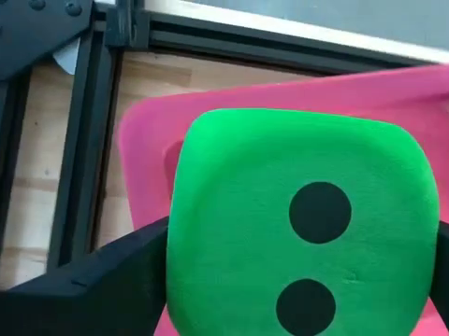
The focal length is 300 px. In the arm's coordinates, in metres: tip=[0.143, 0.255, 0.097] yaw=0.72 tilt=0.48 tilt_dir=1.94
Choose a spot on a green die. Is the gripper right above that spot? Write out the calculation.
Green die: at (305, 218)
Spot straight below the gripper: (297, 223)
Offset right in the picture ≈ -0.006 m (as if seen from straight overhead; perspective puts the point's pixel right of the landing spot)
Offset up in the picture ≈ 0.004 m
Picture right, in the arm's axes = (cos(yaw), sin(yaw)) = (cos(0.72), sin(0.72)) = (0.752, 0.659)
Picture up, in the arm's axes = (-sin(yaw), cos(yaw)) = (-0.659, 0.752)
Move = offset right × picture right + offset up × picture up = -0.006 × (0.752, 0.659) + 0.004 × (-0.659, 0.752) = (-0.007, -0.001) m
Target = tip + move = (0.143, 0.255) + (-0.007, -0.001) = (0.136, 0.254) m
Length of the move = √((-0.007)² + (-0.001)²) = 0.007 m
Lined up (within 0.02 m)? 0.007 < 0.02, so yes
